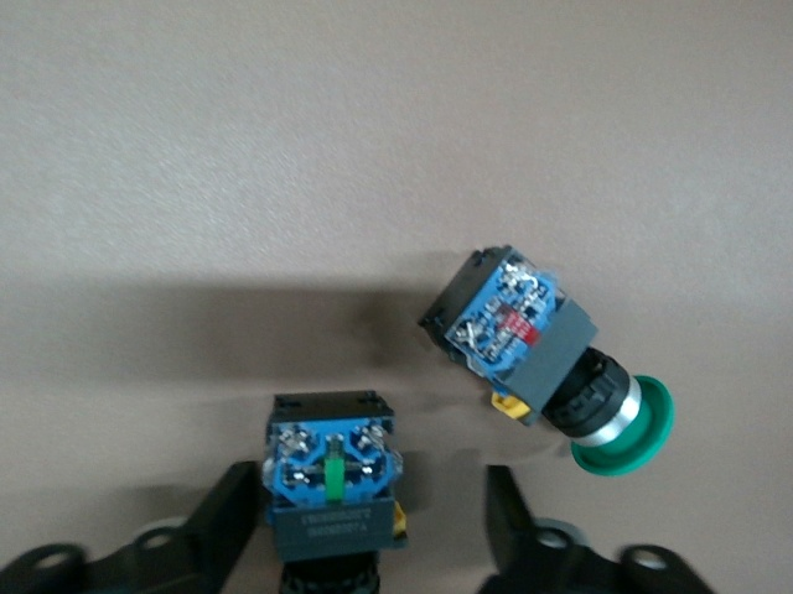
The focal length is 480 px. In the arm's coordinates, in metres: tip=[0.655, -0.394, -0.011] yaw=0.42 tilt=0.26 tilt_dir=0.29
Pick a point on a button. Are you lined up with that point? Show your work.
Button: pixel (336, 475)
Spot straight below the gripper: (370, 483)
Offset right in the picture ~ -0.015 m
Offset up in the picture ~ 0.022 m
Picture right, in the arm's axes = (cos(yaw), sin(yaw)) = (cos(0.42), sin(0.42)) = (0.913, 0.408)
Picture up, in the arm's axes = (-sin(yaw), cos(yaw)) = (-0.408, 0.913)
Move = offset right * picture right + offset up * picture up = -0.015 * (0.913, 0.408) + 0.022 * (-0.408, 0.913) = (-0.023, 0.014) m
New position = tip + move = (0.655, -0.394) + (-0.023, 0.014) = (0.632, -0.380) m
Distance to move = sqrt((-0.023)**2 + 0.014**2) = 0.027 m
Lined up (within 0.02 m)? 0.027 >= 0.02, so no
